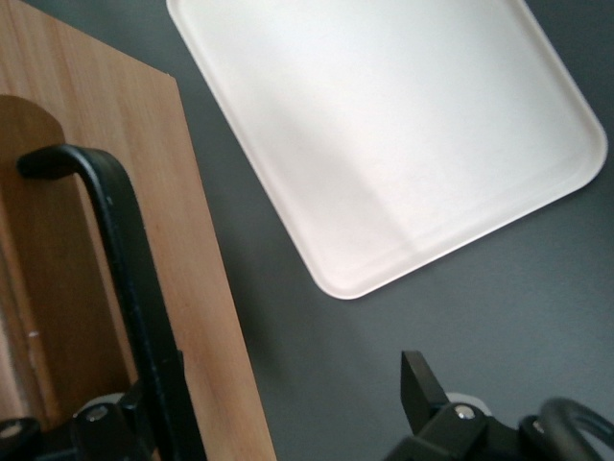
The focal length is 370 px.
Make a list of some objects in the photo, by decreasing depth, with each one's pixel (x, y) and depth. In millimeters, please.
- white tray: [387, 138], 339 mm
- wooden box: [63, 345], 122 mm

